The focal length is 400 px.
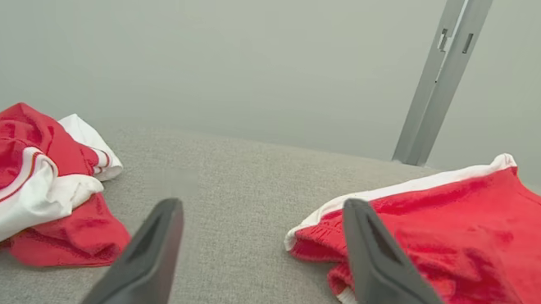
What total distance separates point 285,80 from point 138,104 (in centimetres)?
29.1

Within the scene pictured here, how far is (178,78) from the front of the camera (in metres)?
0.764

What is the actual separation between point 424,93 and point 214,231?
60.3 centimetres

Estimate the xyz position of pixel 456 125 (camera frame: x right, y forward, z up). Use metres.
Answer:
(0.369, 0.814, 0.051)

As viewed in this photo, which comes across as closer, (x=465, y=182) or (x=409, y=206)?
(x=409, y=206)

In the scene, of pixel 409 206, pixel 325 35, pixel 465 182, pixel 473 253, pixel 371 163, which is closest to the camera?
pixel 473 253

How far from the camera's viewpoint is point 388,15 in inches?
28.47

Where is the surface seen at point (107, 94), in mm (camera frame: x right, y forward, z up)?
(-316, 775, 112)

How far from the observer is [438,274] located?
24.2 centimetres

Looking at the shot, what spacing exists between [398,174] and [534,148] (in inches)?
20.84

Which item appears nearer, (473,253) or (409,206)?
(473,253)

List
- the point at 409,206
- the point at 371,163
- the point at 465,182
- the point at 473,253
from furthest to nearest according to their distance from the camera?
the point at 371,163 > the point at 465,182 > the point at 409,206 > the point at 473,253

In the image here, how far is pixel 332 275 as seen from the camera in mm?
278

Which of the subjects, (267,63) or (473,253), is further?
(267,63)

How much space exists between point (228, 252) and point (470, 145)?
69.8cm

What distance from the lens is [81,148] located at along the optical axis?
1.052 feet

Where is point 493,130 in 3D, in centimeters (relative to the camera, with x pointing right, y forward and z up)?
(44.1, 81.5, 4.2)

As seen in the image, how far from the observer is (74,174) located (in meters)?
0.289

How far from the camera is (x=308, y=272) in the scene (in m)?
0.288

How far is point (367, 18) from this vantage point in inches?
28.49

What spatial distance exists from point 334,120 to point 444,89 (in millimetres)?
210

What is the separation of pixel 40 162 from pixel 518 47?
79.7 cm

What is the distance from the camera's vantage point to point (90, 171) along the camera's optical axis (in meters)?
0.303
